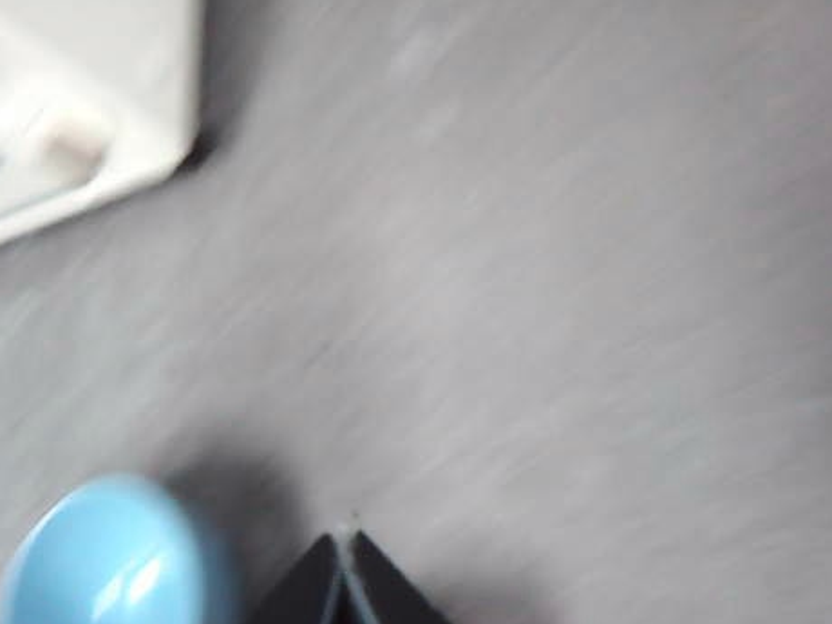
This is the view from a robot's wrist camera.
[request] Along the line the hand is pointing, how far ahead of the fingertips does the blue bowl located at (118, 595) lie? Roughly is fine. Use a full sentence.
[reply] The blue bowl lies ahead of the gripper tips, along the gripper axis, by 24 centimetres.
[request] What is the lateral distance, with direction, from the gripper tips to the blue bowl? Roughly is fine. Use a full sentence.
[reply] In the left-right direction, the blue bowl is displaced from the claw by 12 centimetres to the left.
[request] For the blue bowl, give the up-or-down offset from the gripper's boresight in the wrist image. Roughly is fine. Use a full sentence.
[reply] The vertical component of the blue bowl's offset from the gripper axis, in the wrist image, is 18 centimetres down.
